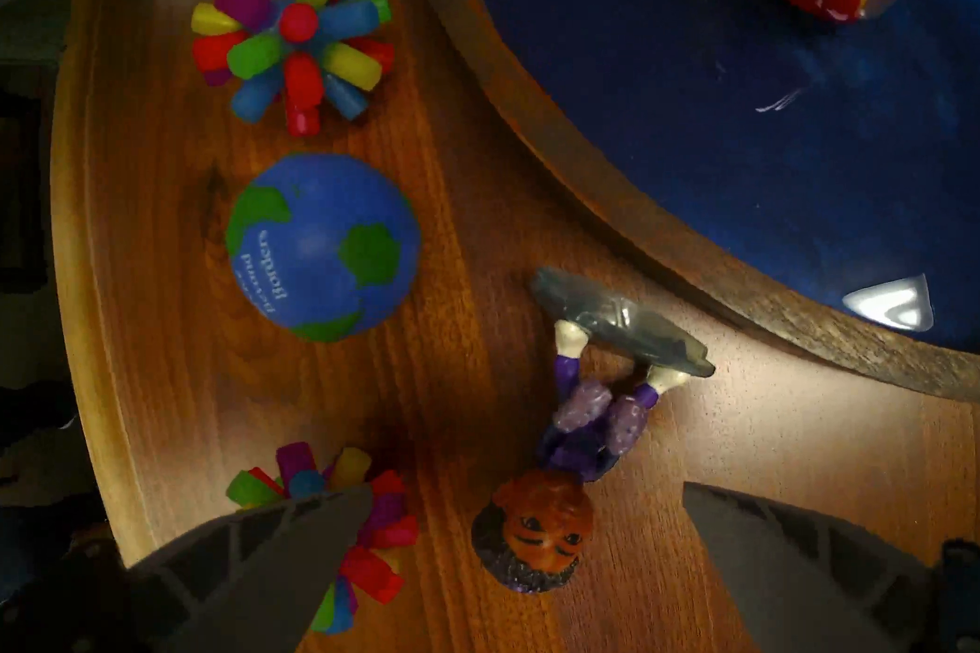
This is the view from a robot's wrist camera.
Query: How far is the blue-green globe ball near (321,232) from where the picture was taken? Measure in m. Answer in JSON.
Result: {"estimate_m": 0.13}
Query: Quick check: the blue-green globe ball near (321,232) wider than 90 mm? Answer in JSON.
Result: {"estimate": false}
